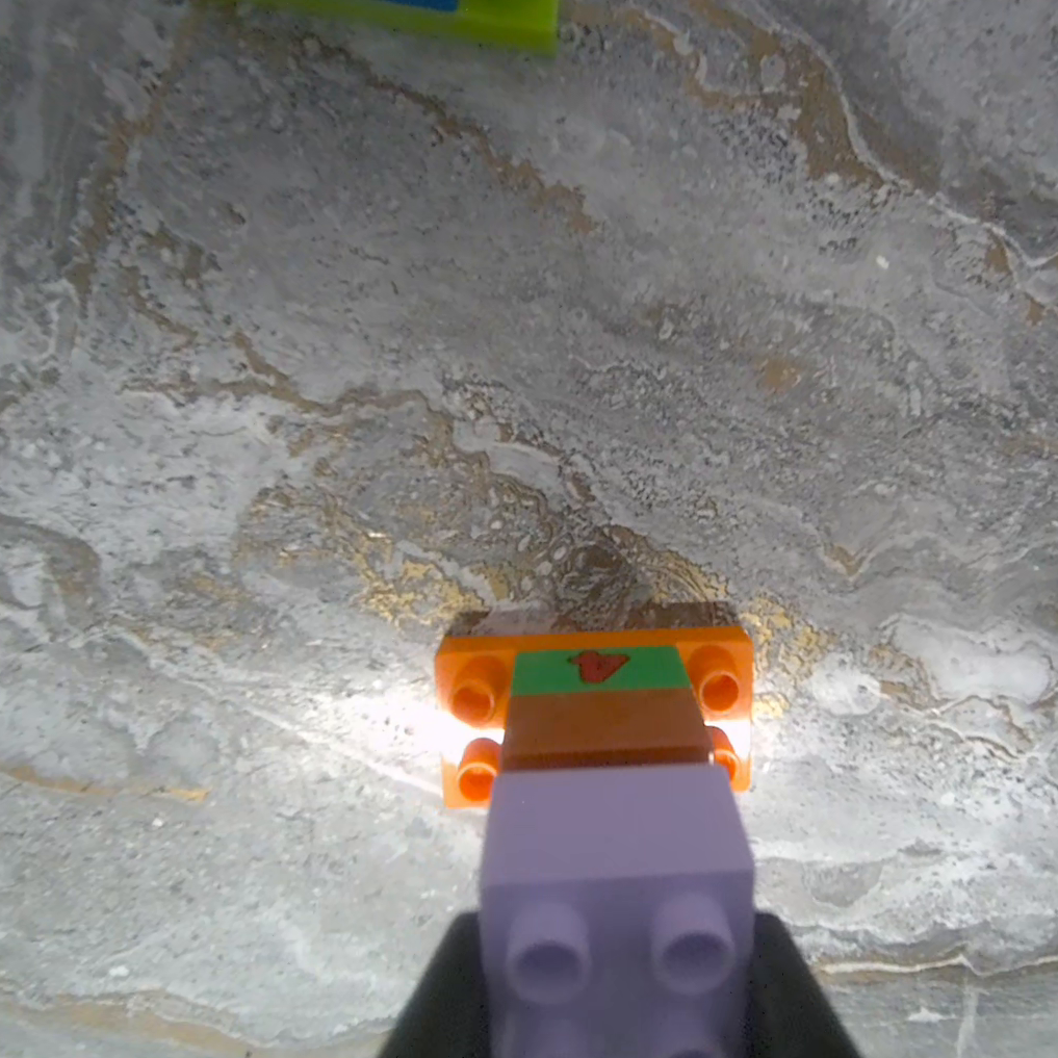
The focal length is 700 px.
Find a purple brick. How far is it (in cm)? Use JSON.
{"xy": [620, 872], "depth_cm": 7.7}
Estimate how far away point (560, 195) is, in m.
0.125
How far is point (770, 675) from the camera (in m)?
0.148
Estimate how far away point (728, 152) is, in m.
0.125
